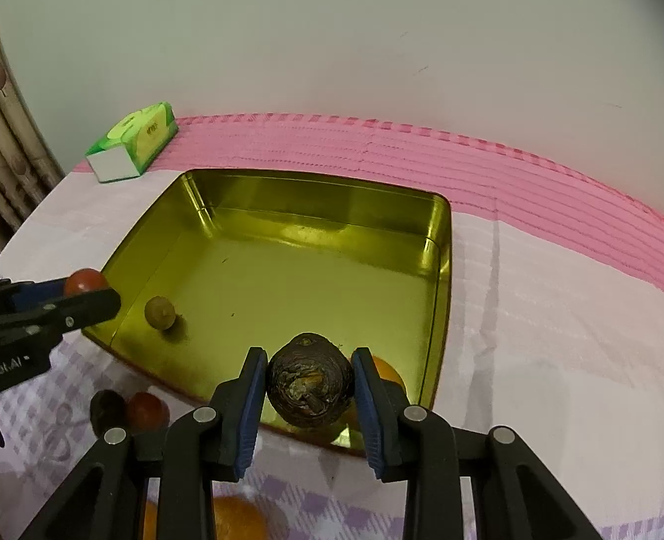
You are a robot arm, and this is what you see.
The spot at pixel x=70, y=278: more than 10 inches from the lens or not? (Y/N) -> N.
Let me check the distance from the spot at pixel x=337, y=304 to the dark brown wrinkled fruit at x=310, y=385. Round it. Don't use digits. -> Four inches.
Figure out the depth difference between the spot at pixel x=81, y=234 and the closer spot at pixel x=543, y=251
Round it. Don't use digits. -> Two inches.
How far does the red tomato at x=146, y=410 lie from the point of view of this shot? Round it. Don't use digits. -> Six inches.
What's the depth of the dark brown wrinkled fruit at x=310, y=385 in this frame? Round it. Don't use digits. -> Four inches.
Quick one: depth of the spot at pixel x=319, y=415? Round it. Don't use digits. -> Four inches.
